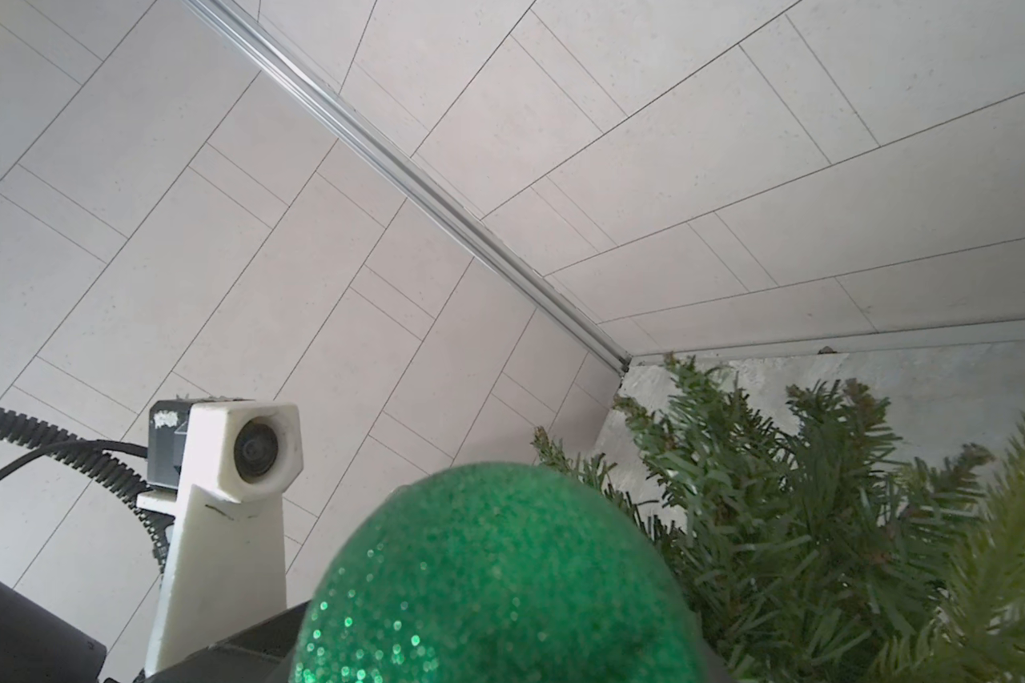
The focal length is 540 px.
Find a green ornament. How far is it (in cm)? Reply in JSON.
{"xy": [497, 664], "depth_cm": 6.3}
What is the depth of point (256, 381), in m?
0.70
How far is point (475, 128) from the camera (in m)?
0.64
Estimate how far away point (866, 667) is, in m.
0.18
